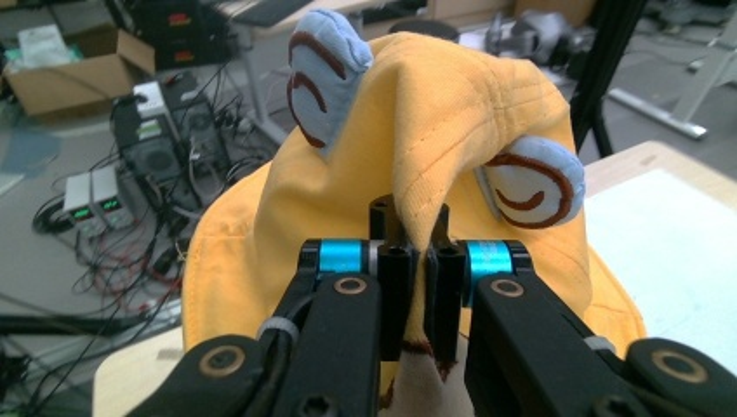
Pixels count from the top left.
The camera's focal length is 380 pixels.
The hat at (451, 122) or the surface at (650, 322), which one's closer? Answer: the hat at (451, 122)
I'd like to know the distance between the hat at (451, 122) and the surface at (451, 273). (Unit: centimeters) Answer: approximately 4.0 centimeters
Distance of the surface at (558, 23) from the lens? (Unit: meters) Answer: approximately 2.164 meters
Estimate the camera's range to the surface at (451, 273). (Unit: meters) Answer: approximately 0.083 meters
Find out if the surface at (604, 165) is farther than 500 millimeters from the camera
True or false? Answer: true
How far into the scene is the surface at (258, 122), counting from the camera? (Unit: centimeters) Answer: approximately 185.5 centimeters
